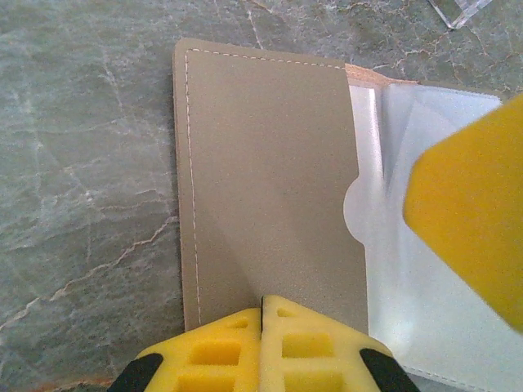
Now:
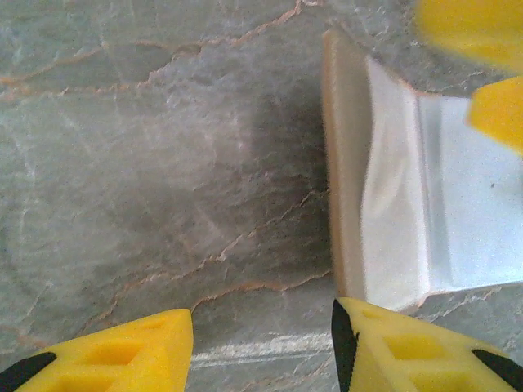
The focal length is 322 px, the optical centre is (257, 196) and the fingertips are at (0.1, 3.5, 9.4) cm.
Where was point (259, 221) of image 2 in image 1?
[74, 271]
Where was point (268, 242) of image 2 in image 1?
[91, 307]
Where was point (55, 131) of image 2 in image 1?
out of view
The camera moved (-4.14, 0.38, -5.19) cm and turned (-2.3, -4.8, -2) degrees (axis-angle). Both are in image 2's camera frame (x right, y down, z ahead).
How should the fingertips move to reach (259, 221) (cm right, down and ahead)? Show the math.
Same point in image 1: (74, 271)
Lens distortion: small
Corrected for the turn = (74, 271) rotated by (2.3, 4.8, 2) degrees = (107, 249)
Parallax in x = 107 - 259 = -152 px
Pixels from centre = 107 - 257 = -150 px
Depth = (focal length * move right - pixels from centre * move ahead) / parallax = (322 * (-4.14) - (-150) * (-5.19)) / (-152) = (-1333.08 - 778.5) / (-152) = -2111.58 / (-152) = 13.9 cm
Right of the camera = (x - centre x) * depth / focal length = (259 - 257) * 13.9 / 322 = 0.1 cm
Down from the camera = (y - centre y) * depth / focal length = (221 - 196) * 13.9 / 322 = 1.1 cm
Offset = (right, down, depth) - fingertips = (0.1, 1.1, 13.9) - (0.1, 3.5, 9.4) = (0.0, -2.4, 4.5) cm
Between the fingers? no
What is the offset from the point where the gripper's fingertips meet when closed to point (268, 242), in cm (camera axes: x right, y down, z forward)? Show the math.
Same point in image 1: (91, 307)
Lens distortion: small
Corrected for the turn = (91, 307) rotated by (2.3, 4.8, 2) degrees = (122, 284)
Parallax in x = 122 - 268 = -146 px
Pixels from centre = 122 - 257 = -135 px
Depth = (focal length * move right - pixels from centre * move ahead) / parallax = (322 * (-4.14) - (-135) * (-5.19)) / (-146) = (-1333.08 - 700.65) / (-146) = -2033.73 / (-146) = 13.9 cm
Right of the camera = (x - centre x) * depth / focal length = (268 - 257) * 13.9 / 322 = 0.5 cm
Down from the camera = (y - centre y) * depth / focal length = (242 - 196) * 13.9 / 322 = 2.0 cm
Offset = (right, down, depth) - fingertips = (0.5, 2.0, 13.9) - (0.1, 3.5, 9.4) = (0.4, -1.5, 4.5) cm
Between the fingers? no
